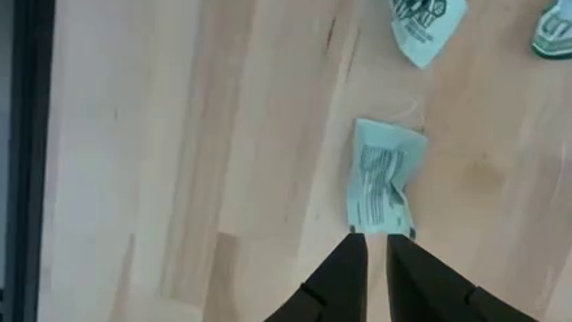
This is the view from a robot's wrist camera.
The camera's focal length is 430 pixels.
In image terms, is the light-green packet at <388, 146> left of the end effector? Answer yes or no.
No.

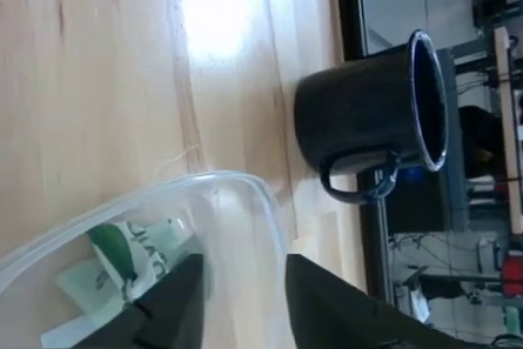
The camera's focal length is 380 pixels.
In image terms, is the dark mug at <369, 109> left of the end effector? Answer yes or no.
No.

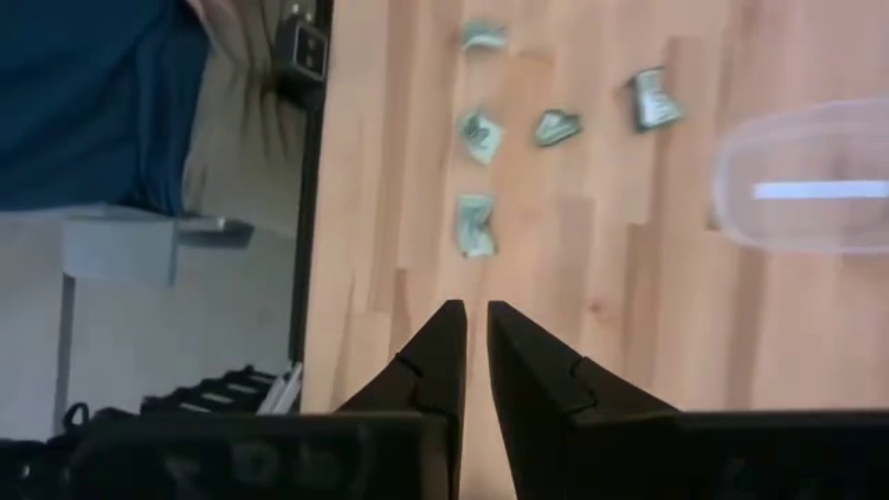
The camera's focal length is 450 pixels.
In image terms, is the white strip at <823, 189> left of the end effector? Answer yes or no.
No.

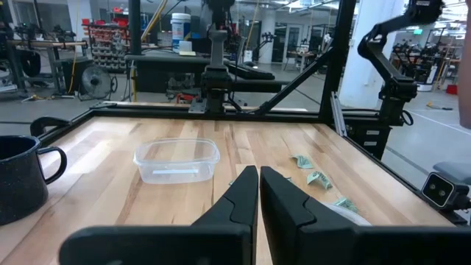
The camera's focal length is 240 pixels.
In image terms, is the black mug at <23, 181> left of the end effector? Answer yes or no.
Yes.

